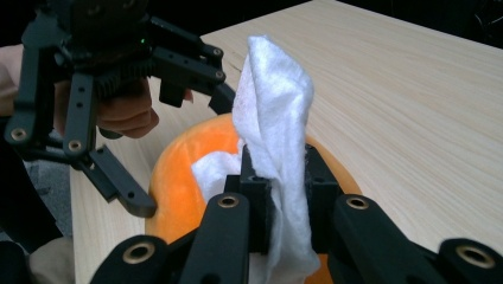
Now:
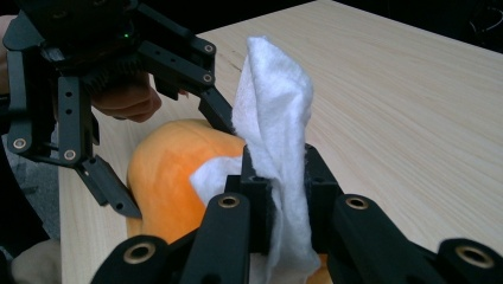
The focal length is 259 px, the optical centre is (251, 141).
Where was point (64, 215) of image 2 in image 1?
[75, 211]
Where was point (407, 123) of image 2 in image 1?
[400, 119]
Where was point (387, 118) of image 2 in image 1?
[381, 114]
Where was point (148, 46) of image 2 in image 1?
moved
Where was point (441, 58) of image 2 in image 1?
[437, 54]
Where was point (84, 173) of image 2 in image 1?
[90, 166]
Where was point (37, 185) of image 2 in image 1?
[49, 186]
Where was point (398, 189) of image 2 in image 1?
[388, 182]
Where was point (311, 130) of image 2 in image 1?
[307, 127]
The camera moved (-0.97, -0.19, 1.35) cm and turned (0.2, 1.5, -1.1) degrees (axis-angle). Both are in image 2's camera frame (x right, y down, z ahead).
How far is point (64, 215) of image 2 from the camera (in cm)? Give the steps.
Match in image 1: (75, 211)
Lens distortion: small
Corrected for the turn = (75, 211) rotated by (-0.2, -1.5, 1.1) degrees = (63, 210)
Parallax in y = 210 - 215 = -5 px, too small to triangulate
Depth ≈ 23.7 cm
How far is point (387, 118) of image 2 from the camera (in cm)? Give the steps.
Match in image 1: (381, 114)
Lens distortion: small
Corrected for the turn = (381, 114) rotated by (-0.2, -1.5, 1.1) degrees = (373, 118)
Parallax in x = 373 - 387 = -14 px
Pixels from centre = 373 - 251 = 122 px
Depth = (focal length × move right - pixels from centre × move ahead) / parallax = (259 × (-0.97) - 122 × 1.35) / (-14) = (-251.23 - 164.7) / (-14) = -415.93 / (-14) = 29.7 cm
